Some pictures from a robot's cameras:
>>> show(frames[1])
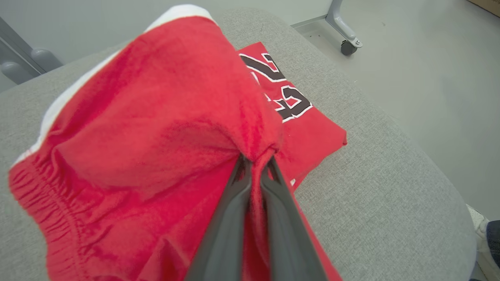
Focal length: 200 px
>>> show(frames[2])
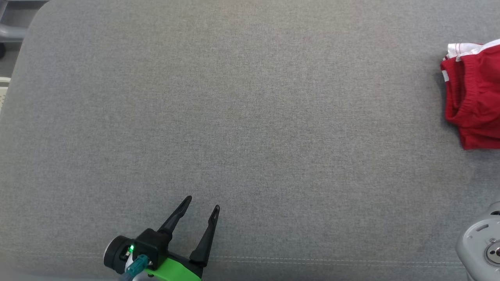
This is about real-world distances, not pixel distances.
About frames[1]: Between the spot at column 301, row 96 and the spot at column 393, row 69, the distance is 0.79 m.
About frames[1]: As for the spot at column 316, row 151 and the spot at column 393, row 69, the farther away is the spot at column 393, row 69.
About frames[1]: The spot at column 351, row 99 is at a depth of 0.25 m.
